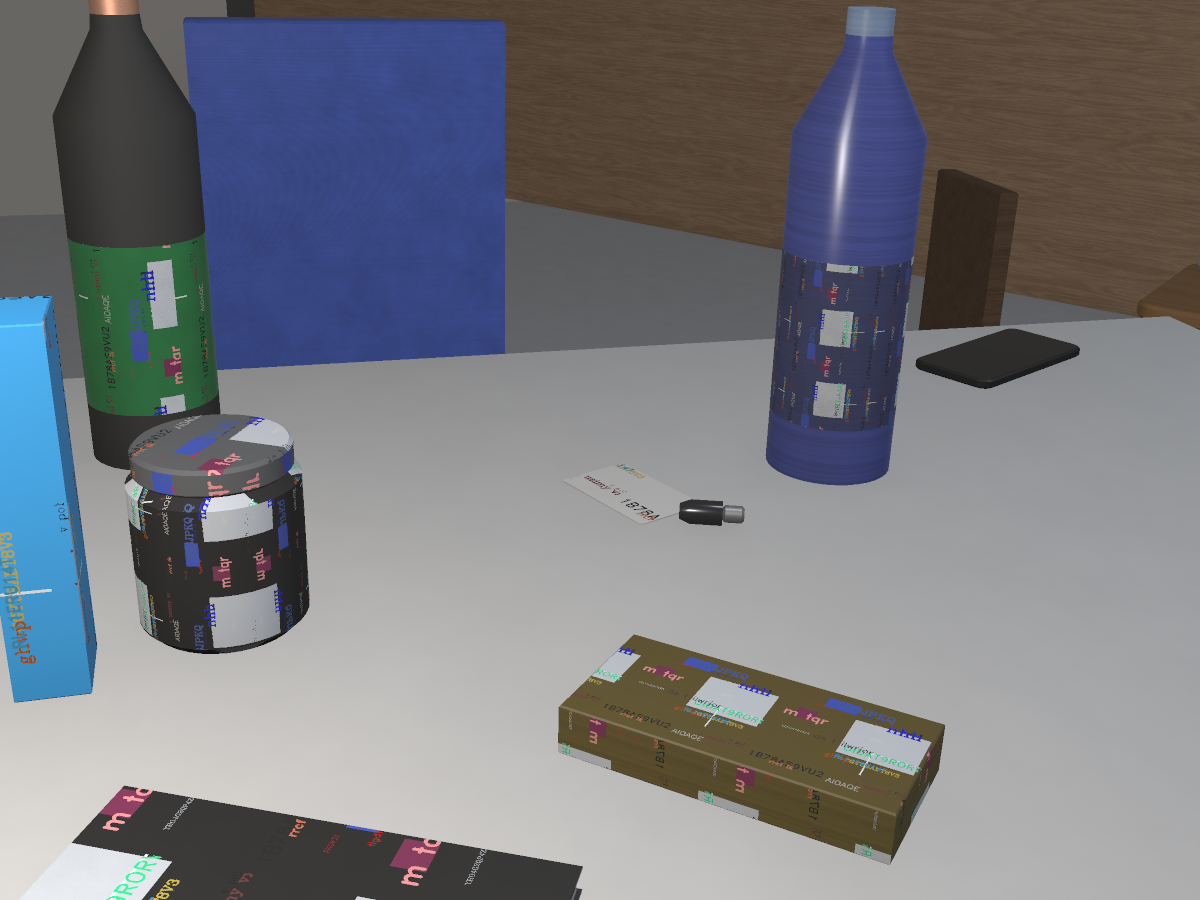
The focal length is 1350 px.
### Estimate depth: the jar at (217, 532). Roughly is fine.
675 mm

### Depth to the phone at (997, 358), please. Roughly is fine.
1182 mm

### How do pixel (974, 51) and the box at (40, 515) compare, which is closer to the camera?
the box at (40, 515)

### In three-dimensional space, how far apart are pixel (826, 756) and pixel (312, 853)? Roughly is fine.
222 mm

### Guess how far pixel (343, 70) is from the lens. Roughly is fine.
2146 mm

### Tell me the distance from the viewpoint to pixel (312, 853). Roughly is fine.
545 mm

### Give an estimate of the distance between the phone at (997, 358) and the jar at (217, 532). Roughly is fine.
748 mm

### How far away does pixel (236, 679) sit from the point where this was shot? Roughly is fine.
685 mm

